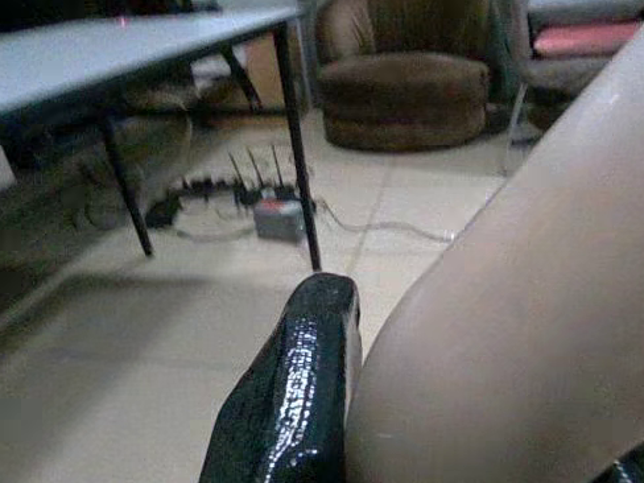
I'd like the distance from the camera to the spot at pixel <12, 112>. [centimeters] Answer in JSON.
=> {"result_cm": 56.1}
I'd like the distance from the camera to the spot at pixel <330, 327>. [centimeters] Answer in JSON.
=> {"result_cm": 7.3}
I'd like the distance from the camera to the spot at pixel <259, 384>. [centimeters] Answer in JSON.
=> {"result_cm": 6.6}
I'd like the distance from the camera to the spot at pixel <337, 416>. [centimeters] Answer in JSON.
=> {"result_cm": 6.0}
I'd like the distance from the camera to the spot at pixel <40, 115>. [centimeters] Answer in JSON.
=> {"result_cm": 59.5}
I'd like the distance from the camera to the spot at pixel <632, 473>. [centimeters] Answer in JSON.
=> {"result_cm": 6.0}
